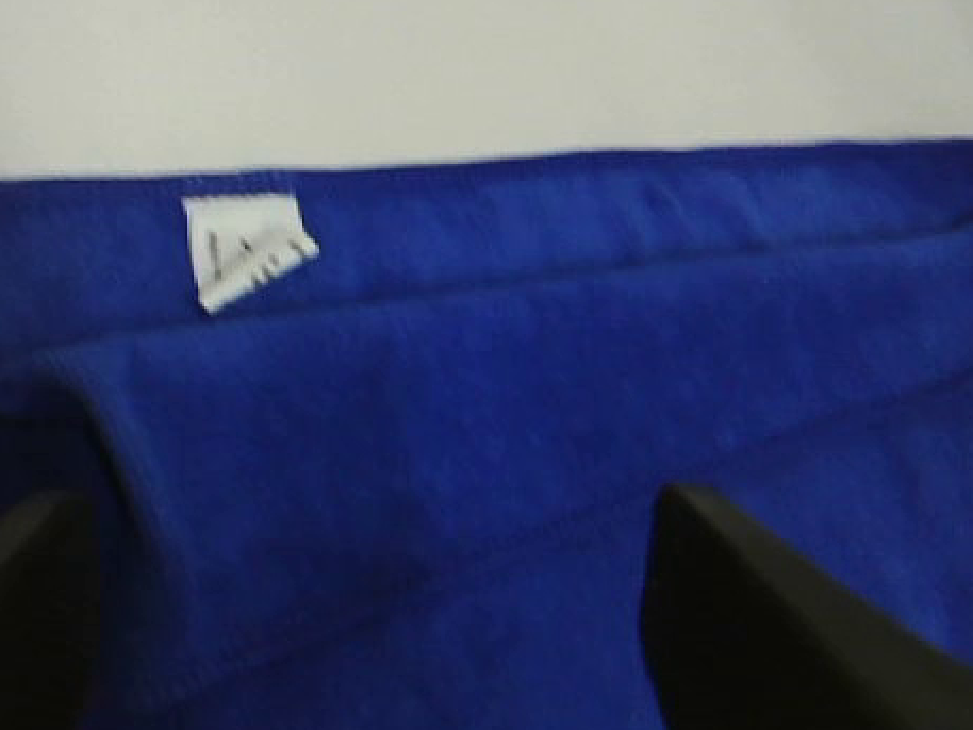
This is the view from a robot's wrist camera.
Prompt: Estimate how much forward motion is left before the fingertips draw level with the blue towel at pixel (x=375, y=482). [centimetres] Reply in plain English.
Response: Looking down the gripper's axis, the fingertips are behind the blue towel at pixel (x=375, y=482) by 7.4 cm.

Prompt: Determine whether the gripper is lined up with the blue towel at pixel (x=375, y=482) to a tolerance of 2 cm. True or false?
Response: false

